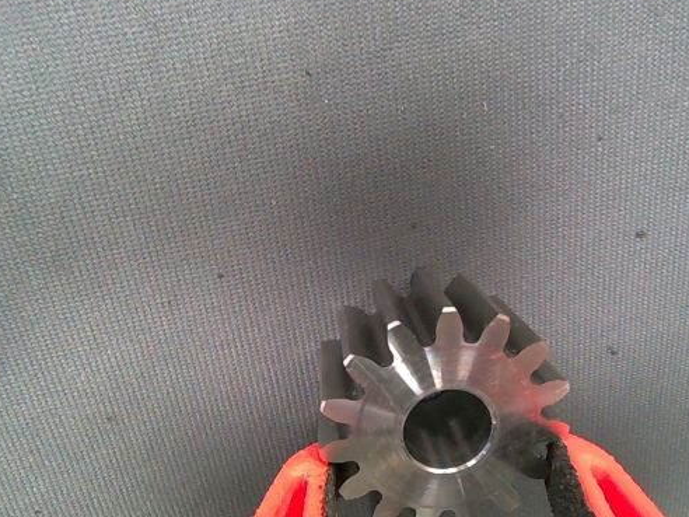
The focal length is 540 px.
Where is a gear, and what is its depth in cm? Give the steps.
Position in the image: (439, 381)
Opposite edges: (340, 328), (514, 479)
Apparent size = sqrt((514 - 340)^2 + (479 - 328)^2) = 230 px
Physical size ≈ 3.8 cm
Distance = focal length * physical size / apparent size = 540 * 3.8 / 230 = 8.9 cm
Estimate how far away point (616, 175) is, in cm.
10.3
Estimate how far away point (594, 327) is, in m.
0.114
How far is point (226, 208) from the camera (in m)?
0.094
